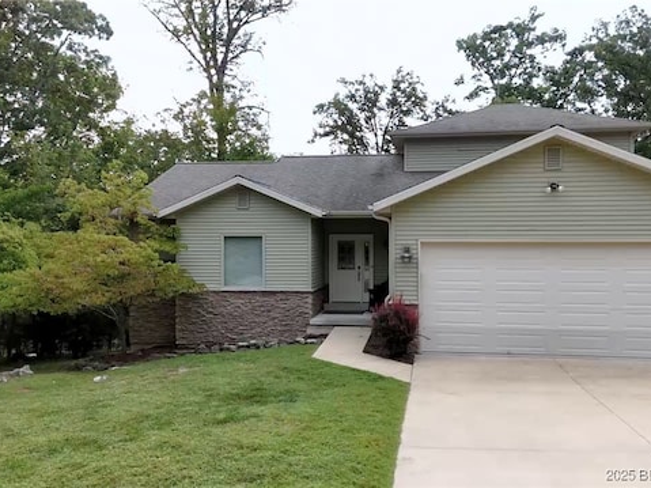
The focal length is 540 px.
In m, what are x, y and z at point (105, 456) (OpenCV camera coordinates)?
(-2.03, 1.96, 5.05)

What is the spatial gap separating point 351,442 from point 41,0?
23.2 meters

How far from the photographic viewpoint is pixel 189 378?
8.74 metres

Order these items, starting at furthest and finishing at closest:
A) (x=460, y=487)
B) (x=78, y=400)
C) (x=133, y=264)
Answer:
(x=133, y=264)
(x=78, y=400)
(x=460, y=487)

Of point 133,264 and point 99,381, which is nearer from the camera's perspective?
point 99,381

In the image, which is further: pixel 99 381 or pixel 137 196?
pixel 137 196

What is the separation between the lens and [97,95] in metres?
23.3

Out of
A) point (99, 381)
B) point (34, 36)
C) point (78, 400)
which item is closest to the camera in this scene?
point (78, 400)

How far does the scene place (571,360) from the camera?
9.89 metres

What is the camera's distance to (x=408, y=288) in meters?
10.5

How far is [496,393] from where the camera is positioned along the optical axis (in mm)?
7580

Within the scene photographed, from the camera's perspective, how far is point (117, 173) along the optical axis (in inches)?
510

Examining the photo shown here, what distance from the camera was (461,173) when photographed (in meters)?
10.1

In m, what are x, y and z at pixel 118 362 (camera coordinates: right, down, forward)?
(-4.42, 2.53, 11.70)

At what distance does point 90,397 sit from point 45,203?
500 inches

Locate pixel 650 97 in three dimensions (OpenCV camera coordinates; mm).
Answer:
(16044, -7245, 26622)

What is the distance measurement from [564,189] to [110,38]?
2121cm

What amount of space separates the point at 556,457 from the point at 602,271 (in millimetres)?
5953

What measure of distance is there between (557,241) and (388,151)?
21771 millimetres

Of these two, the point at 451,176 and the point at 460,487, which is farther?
the point at 451,176

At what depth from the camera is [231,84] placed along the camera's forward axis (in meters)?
27.5

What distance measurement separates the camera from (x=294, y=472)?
14.8ft

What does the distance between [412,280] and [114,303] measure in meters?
6.47
